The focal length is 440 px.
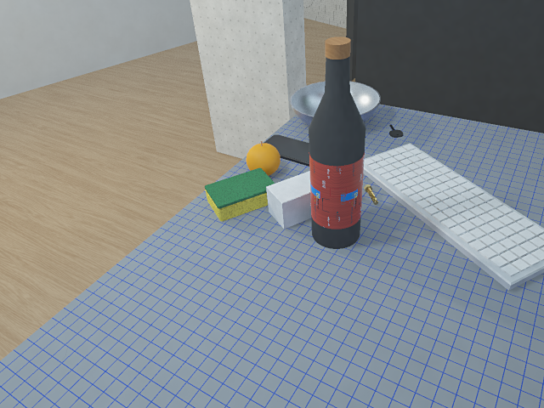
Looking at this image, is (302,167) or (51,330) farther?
(302,167)

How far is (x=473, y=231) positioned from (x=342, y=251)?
0.195 metres

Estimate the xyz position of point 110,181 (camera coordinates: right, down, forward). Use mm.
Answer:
(-907, -127, 2514)

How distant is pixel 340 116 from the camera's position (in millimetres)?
556

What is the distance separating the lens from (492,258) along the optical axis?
2.008ft

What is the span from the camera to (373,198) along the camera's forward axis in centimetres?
75.3

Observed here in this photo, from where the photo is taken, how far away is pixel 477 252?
627mm

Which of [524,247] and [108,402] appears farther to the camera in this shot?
[524,247]

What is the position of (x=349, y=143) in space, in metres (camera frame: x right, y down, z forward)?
(0.100, -0.078, 0.567)

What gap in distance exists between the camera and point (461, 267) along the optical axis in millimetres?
627

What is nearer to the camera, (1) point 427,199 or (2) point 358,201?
(2) point 358,201

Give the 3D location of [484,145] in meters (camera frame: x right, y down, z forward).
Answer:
(0.421, -0.115, 0.875)

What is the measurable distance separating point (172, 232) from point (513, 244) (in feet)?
1.715

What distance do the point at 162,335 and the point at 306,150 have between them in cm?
47.7

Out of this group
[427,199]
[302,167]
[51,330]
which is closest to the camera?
[51,330]

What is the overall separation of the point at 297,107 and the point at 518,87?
0.570 m

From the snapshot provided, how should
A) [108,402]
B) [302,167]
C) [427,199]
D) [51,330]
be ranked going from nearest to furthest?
[108,402] → [51,330] → [427,199] → [302,167]

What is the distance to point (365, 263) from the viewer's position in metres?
0.648

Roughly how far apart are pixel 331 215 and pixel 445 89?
75.6 centimetres

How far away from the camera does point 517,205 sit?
0.724 metres

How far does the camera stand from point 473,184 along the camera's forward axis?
75.4 cm

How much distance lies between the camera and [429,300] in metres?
0.585

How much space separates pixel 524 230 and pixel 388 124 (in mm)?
405
